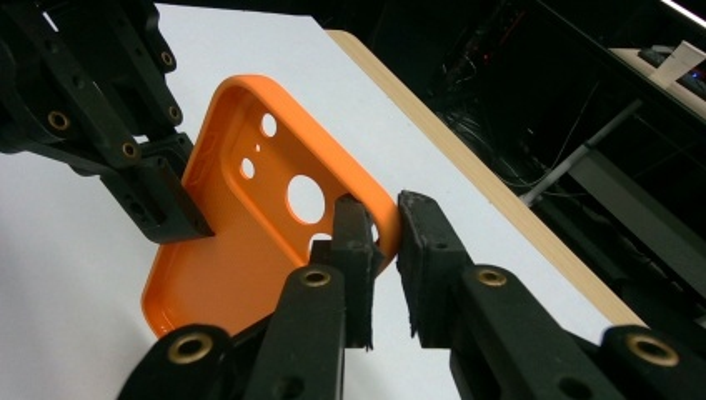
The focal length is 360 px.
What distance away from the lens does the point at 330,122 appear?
1.356 ft

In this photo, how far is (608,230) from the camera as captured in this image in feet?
6.151

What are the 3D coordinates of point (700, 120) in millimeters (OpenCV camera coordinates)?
(806, -182, 834)

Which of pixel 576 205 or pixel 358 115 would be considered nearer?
pixel 358 115

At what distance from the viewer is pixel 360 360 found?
9.78 inches

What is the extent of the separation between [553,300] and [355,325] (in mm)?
362

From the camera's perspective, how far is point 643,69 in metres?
1.022

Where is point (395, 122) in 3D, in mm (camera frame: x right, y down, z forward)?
(56, -100, 470)

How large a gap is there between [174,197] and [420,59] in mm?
1662

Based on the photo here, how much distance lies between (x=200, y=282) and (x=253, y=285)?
0.112ft

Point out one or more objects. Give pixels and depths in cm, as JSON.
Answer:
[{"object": "case", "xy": [250, 225], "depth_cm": 13.6}]

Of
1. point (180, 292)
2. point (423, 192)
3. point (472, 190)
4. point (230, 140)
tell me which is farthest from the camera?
point (472, 190)

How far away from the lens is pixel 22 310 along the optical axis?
7.59 inches

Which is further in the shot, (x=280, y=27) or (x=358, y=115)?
(x=280, y=27)

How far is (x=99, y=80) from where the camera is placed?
0.135 m

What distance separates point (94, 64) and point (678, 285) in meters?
2.257

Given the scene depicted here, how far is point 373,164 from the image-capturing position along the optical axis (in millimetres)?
396

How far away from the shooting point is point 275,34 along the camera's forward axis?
496 mm
